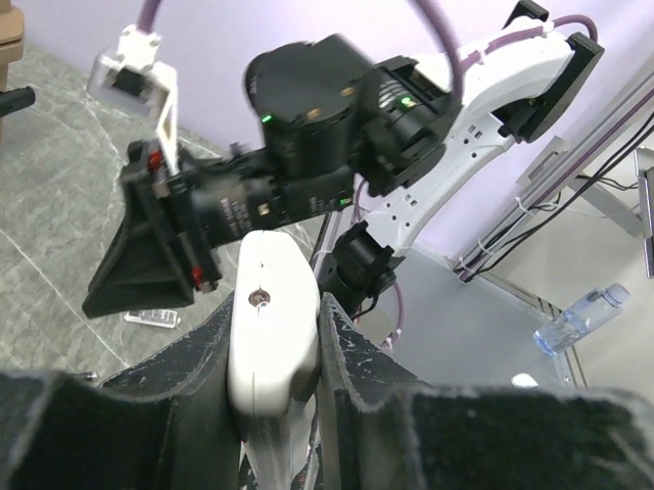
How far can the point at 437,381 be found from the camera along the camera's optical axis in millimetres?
664

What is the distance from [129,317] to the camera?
1.615 ft

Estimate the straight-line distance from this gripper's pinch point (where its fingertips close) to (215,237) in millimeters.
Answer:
152

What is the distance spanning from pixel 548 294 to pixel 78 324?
1.021m

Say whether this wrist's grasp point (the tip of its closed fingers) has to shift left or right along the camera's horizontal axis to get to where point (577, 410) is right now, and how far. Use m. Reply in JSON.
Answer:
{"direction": "right", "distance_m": 0.033}

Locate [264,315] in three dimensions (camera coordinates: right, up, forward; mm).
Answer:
(-14, -16, 98)

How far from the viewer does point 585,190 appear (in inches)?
30.42

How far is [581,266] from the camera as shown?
1.046m

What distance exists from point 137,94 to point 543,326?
912 mm

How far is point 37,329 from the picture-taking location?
435 millimetres

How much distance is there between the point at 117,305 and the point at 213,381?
0.257m

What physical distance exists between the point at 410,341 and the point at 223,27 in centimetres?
60.4

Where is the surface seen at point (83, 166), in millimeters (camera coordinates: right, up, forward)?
(-354, 114, 621)

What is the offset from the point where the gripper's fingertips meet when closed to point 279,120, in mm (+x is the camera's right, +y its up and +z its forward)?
(-11, 82, 77)

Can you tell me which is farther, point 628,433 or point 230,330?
point 230,330

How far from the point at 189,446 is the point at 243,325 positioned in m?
0.039

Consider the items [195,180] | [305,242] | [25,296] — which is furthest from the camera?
[305,242]

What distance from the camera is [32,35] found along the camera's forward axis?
79.8cm

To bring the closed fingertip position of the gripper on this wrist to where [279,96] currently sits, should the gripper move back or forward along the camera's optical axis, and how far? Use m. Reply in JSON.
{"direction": "forward", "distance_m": 0.077}

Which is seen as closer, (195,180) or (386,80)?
(195,180)

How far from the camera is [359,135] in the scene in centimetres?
28.3

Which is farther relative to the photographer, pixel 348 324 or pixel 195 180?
pixel 195 180

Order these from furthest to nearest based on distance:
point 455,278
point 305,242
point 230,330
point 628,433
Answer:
point 455,278 → point 305,242 → point 230,330 → point 628,433

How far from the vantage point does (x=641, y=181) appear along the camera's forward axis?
591mm

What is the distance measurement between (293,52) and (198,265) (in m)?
0.143

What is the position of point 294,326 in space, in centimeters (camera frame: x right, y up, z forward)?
(-0.7, -1.8, 9.9)

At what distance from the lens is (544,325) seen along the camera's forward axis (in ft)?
3.065
